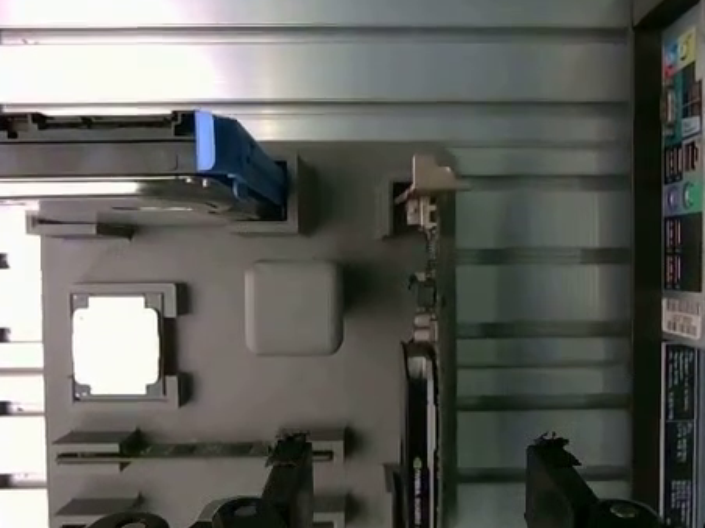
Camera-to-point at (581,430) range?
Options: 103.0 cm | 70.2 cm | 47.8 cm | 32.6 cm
32.6 cm
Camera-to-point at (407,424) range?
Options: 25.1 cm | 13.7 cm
25.1 cm
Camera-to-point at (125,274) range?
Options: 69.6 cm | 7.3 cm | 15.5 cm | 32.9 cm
32.9 cm
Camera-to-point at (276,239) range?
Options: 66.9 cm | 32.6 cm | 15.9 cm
32.6 cm
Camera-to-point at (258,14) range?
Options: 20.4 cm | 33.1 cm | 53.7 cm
33.1 cm
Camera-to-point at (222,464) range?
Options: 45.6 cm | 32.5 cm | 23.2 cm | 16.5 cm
32.5 cm
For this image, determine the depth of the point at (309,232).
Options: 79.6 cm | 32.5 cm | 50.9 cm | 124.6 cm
32.5 cm
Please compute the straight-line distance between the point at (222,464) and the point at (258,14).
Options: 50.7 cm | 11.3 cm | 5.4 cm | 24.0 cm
24.0 cm
